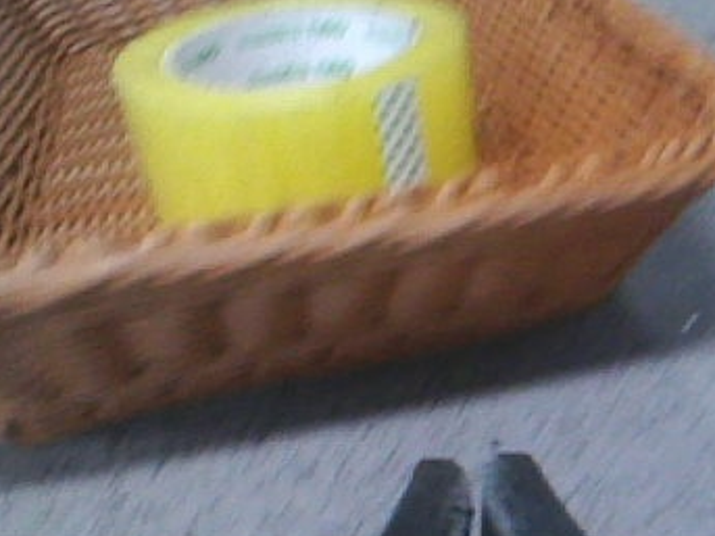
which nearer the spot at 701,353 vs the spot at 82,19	The spot at 701,353.
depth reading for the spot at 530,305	11 inches.
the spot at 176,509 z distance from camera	10 inches.
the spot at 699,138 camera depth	9 inches.
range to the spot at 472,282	10 inches.
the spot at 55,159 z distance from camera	16 inches.
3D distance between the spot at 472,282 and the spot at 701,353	3 inches.
